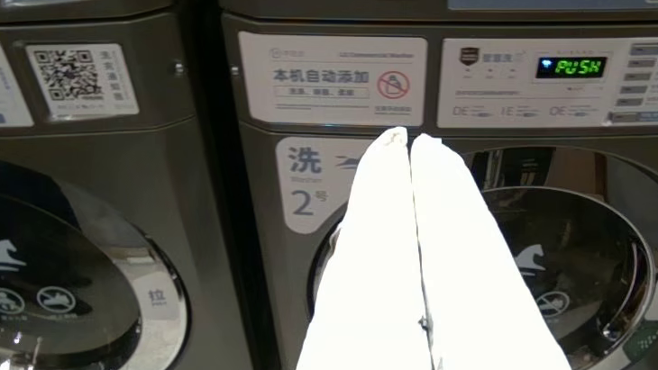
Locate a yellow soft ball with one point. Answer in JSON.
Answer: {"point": null}
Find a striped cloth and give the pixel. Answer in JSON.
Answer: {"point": null}
How far is pixel (554,136) from where the picture was taken (centimeters)? Answer in JSON.
Answer: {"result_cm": 64.4}
Where in the image can you see a washer? Answer in JSON.
Answer: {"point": [571, 268]}
